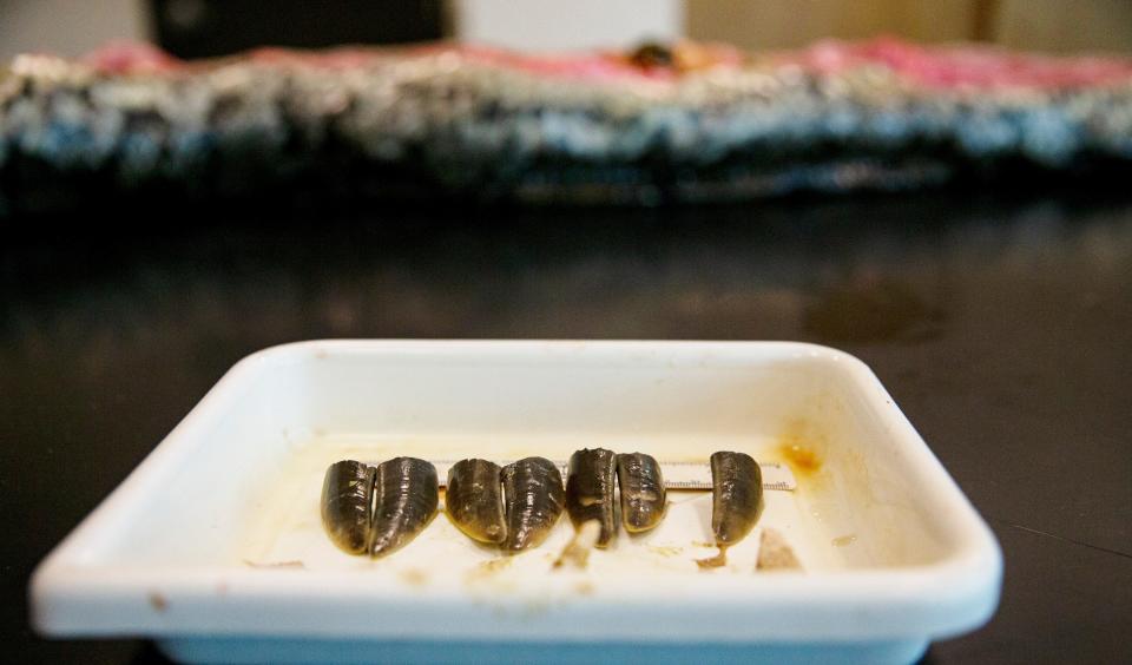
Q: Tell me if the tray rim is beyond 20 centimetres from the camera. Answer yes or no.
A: yes
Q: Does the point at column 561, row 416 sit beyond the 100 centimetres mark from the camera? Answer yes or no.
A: no
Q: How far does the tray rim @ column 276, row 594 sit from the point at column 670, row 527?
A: 17.7 centimetres
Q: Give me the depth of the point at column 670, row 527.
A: 48.5 centimetres
